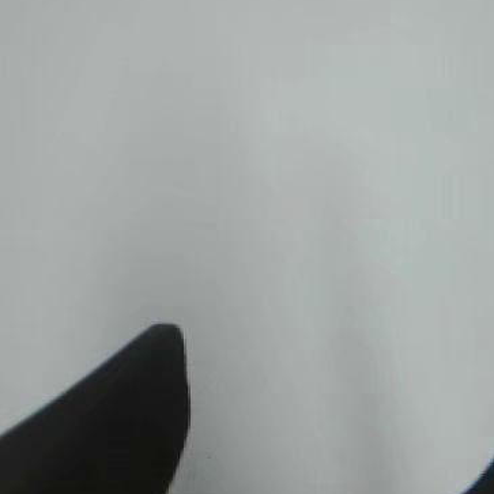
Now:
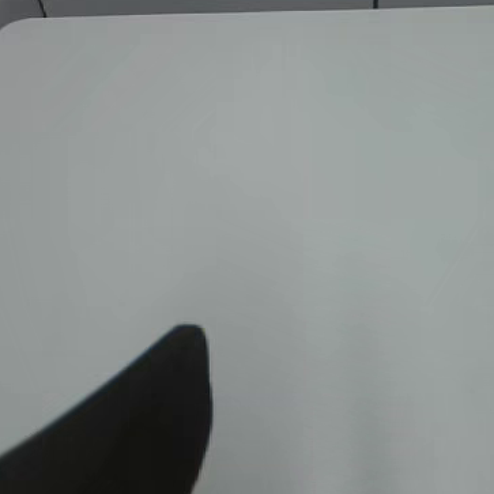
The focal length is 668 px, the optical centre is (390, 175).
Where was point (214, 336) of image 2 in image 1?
[139, 238]
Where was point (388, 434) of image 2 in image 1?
[341, 324]
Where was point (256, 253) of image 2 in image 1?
[175, 139]
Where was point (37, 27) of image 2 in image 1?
out of view
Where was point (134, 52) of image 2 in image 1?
out of view
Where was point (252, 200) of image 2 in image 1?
[163, 75]
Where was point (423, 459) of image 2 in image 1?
[379, 345]
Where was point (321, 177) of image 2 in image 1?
[241, 41]
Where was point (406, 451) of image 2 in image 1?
[361, 339]
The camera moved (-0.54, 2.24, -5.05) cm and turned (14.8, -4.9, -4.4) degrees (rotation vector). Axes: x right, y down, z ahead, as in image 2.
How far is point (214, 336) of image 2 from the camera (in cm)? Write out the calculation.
Same point in image 1: (139, 238)
Lens distortion: small
Without the rotation = (139, 238) rotated by (-14.8, 4.9, 4.4) degrees = (180, 397)
Parallax in y = 397 − 336 = 61 px
Pixels from centre = 397 − 175 = 222 px
Depth = (focal length × move down − pixels from centre × move ahead) ÷ parallax = (668 × 2.24 − 222 × (-5.05)) ÷ 61 = (1496.32 − (-1121.1)) ÷ 61 = 2617.42 ÷ 61 = 42.9 cm
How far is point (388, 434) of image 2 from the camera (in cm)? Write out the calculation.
Same point in image 1: (341, 324)
Lens distortion: small
Without the rotation = (341, 324) rotated by (-14.8, 4.9, 4.4) degrees = (377, 517)
Parallax in y = 517 − 434 = 83 px
Pixels from centre = 517 − 175 = 342 px
Depth = (focal length × move down − pixels from centre × move ahead) ÷ parallax = (668 × 2.24 − 342 × (-5.05)) ÷ 83 = (1496.32 − (-1727.1)) ÷ 83 = 3223.42 ÷ 83 = 38.8 cm
